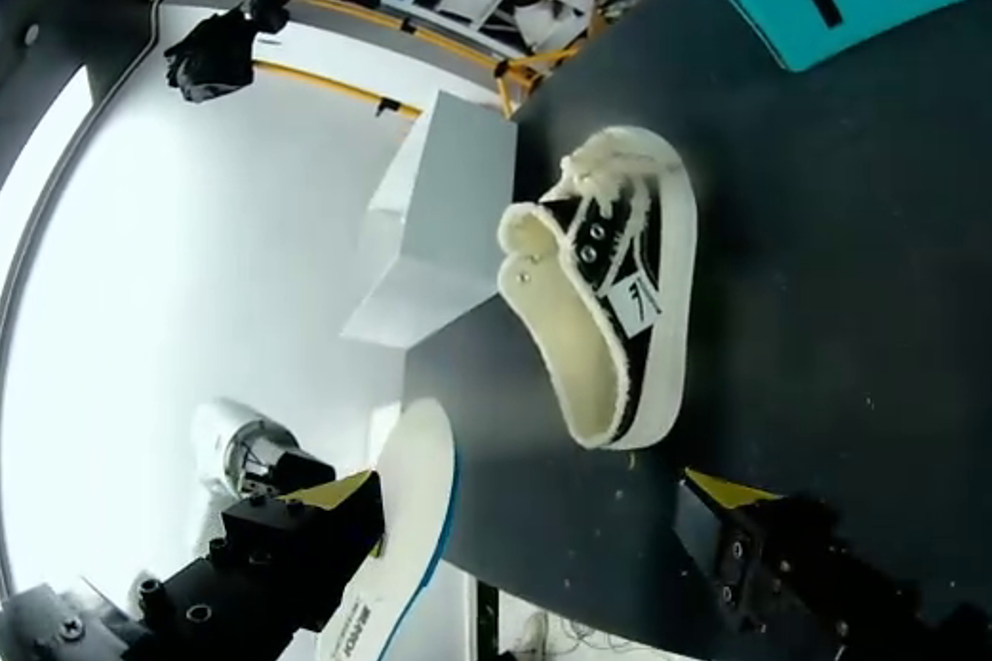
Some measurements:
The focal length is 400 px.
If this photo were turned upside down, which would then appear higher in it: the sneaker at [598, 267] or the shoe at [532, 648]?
the shoe

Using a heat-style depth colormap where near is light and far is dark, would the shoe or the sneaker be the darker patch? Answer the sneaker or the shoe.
the shoe

